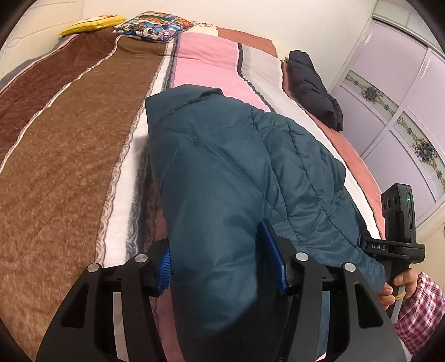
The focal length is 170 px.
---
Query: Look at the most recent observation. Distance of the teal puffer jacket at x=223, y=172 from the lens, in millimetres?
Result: I'd estimate 115 millimetres.
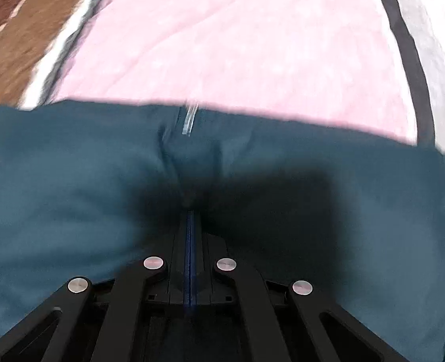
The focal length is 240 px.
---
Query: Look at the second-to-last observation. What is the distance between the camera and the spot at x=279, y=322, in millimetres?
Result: 70 millimetres.
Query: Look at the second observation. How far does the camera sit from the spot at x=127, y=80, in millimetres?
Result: It's roughly 201 millimetres from the lens.
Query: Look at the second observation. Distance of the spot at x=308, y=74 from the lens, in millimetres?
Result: Somewhere near 182 millimetres.
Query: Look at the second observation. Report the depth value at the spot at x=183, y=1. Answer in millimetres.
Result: It's about 226 millimetres away.
